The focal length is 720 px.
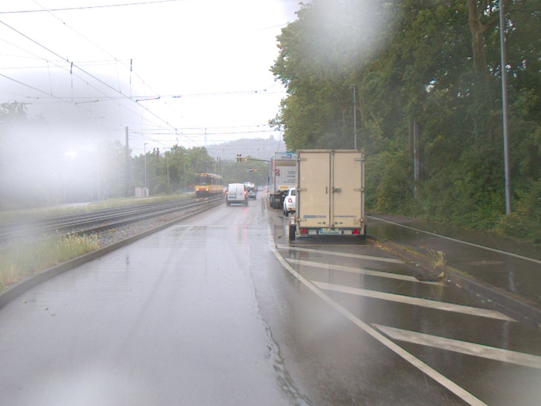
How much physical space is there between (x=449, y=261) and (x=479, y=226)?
30.5ft

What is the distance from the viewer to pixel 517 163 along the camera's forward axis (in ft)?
81.4

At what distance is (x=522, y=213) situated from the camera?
61.9ft

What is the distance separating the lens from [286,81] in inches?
2800

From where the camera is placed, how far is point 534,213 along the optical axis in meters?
18.6

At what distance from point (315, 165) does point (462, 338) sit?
13339 millimetres

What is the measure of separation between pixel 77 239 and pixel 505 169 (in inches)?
586

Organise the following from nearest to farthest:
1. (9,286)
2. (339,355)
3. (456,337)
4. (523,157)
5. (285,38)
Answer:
(456,337), (9,286), (339,355), (523,157), (285,38)

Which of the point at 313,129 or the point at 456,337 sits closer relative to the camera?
the point at 456,337

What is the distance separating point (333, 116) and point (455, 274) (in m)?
50.8

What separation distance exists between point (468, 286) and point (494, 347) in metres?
4.78

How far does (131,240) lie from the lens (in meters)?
19.6

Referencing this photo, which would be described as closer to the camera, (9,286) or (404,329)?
(404,329)

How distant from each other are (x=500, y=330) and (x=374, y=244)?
441 inches

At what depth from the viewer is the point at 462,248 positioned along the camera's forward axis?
16088mm

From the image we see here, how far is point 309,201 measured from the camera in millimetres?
20659

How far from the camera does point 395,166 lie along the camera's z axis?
38.1m

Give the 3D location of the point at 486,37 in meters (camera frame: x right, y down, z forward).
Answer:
(8.95, -6.51, 30.13)

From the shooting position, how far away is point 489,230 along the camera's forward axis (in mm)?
22196

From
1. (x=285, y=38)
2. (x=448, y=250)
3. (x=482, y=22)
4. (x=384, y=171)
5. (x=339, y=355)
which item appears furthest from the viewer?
(x=285, y=38)

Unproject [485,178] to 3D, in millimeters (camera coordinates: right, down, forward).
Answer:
(7376, -794, 25064)

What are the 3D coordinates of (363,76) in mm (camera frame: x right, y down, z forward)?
(5016, -6552, 39276)

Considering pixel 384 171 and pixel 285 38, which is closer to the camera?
pixel 384 171
